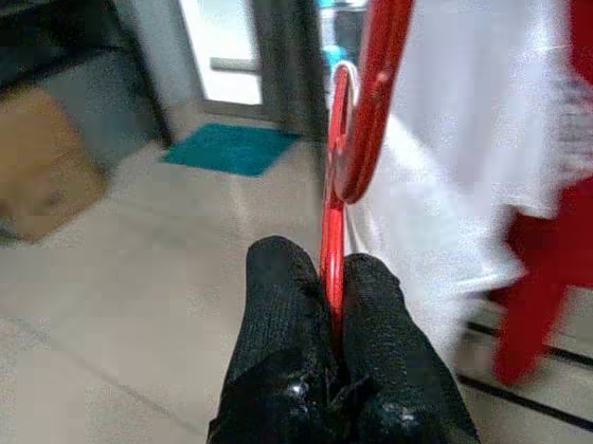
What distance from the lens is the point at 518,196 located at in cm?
47.3

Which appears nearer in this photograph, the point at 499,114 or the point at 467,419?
the point at 467,419

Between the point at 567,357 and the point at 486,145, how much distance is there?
25.46 inches

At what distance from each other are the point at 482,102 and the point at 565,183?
0.127 metres

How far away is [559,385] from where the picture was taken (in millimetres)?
845

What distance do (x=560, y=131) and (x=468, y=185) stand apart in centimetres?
11.1

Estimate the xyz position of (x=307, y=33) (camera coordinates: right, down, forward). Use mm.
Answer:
(16, -277, 628)

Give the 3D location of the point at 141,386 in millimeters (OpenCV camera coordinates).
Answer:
(-345, 366, 935)

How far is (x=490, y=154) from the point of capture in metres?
0.471

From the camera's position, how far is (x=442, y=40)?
1.705 ft

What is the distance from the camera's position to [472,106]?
497 mm

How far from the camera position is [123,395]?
923mm

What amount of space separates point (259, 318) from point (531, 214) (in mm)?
485

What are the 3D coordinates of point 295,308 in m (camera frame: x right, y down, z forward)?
(0.000, 0.014, 0.069)

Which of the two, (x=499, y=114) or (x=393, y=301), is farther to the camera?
(x=499, y=114)

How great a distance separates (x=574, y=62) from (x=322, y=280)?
1.553ft

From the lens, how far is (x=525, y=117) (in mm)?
428

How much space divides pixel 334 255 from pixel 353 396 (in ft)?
0.098

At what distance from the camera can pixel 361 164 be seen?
6.8cm

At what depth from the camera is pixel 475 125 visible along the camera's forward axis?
49.6 centimetres
